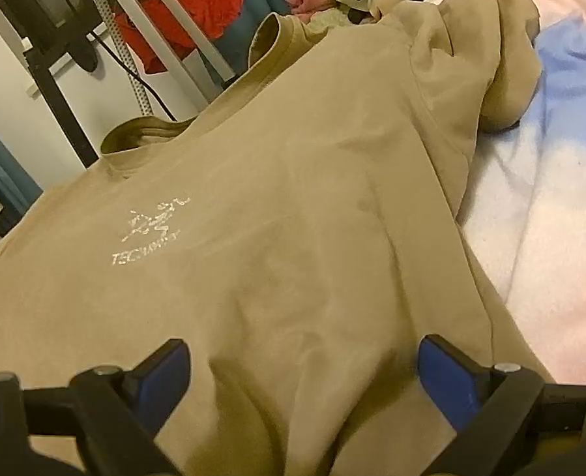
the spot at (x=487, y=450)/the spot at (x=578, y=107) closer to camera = the spot at (x=487, y=450)
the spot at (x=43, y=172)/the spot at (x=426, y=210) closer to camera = the spot at (x=426, y=210)
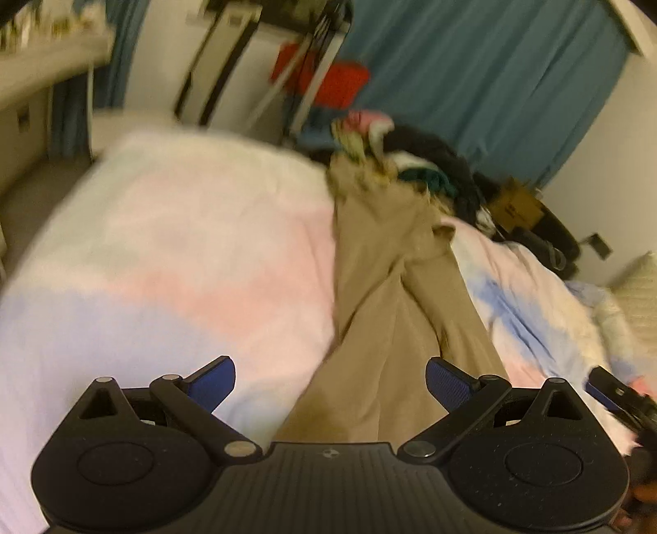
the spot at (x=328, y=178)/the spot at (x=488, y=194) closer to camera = the spot at (x=328, y=178)
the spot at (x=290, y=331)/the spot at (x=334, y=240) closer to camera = the spot at (x=290, y=331)
